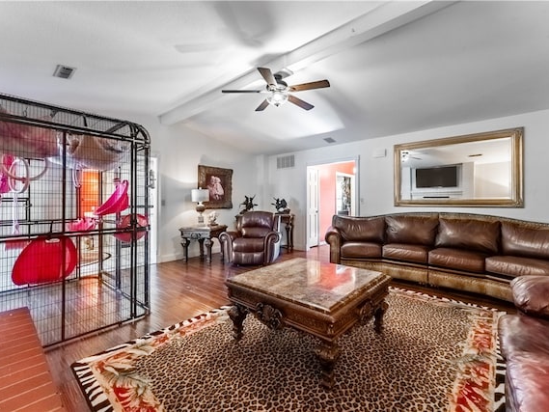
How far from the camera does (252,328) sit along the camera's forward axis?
2.32m

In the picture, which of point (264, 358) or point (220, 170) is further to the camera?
point (220, 170)

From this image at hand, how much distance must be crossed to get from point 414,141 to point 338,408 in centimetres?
437

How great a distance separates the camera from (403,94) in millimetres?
3409

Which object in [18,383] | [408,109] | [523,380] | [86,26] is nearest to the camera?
[523,380]

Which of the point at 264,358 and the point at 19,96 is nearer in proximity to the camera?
the point at 264,358

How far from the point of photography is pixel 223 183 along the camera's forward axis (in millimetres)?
6147

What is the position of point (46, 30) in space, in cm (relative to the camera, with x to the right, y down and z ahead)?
(-193, -150, 227)

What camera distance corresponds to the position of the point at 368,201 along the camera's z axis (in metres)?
5.05

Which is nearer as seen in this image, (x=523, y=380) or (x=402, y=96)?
(x=523, y=380)

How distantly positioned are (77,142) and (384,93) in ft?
11.8

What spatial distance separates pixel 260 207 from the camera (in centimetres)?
698

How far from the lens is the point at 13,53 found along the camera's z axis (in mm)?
2537

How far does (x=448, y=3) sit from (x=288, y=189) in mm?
4823

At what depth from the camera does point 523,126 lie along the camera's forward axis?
3.47 meters

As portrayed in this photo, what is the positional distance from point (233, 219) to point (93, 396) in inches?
193

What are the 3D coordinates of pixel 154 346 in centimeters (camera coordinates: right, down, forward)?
(-94, 112, 208)

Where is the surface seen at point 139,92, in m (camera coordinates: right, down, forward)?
(-1.88, -1.60, 3.69)

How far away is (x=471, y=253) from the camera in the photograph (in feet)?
10.6

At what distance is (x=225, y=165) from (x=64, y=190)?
13.9ft

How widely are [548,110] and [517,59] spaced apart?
1.40 m

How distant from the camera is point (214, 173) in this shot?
5954 millimetres

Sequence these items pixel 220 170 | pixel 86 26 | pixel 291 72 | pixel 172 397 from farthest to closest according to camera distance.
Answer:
pixel 220 170 > pixel 291 72 > pixel 86 26 > pixel 172 397
